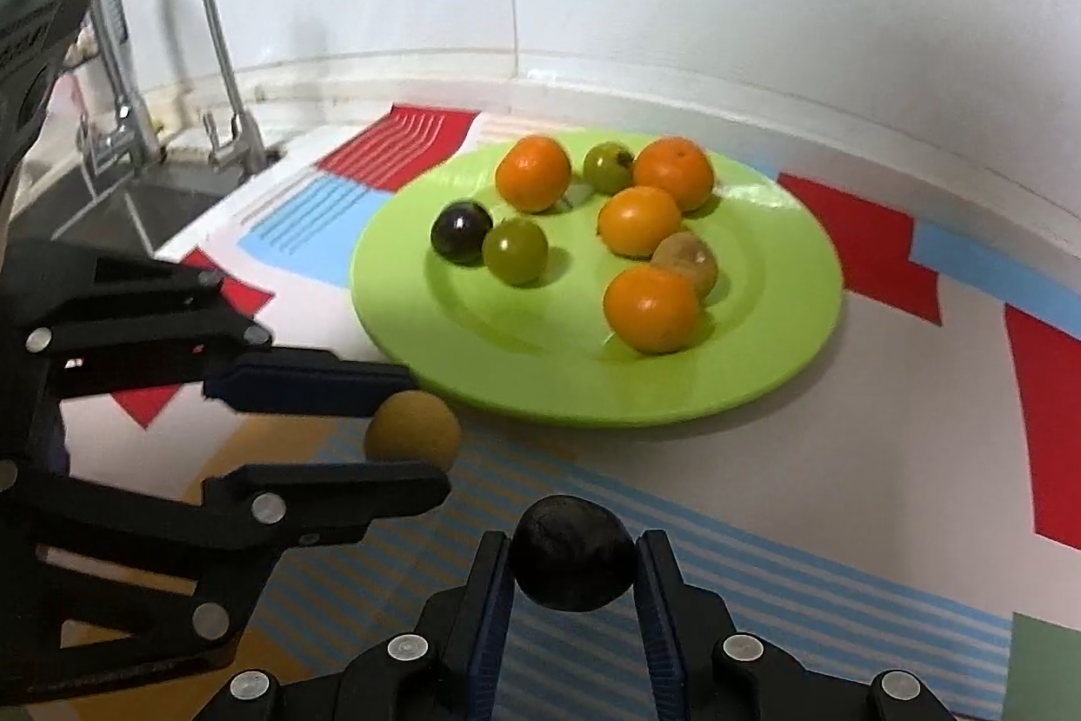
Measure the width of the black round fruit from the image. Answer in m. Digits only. 0.027
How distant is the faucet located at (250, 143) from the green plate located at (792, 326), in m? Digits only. 0.426
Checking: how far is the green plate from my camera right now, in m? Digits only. 0.190
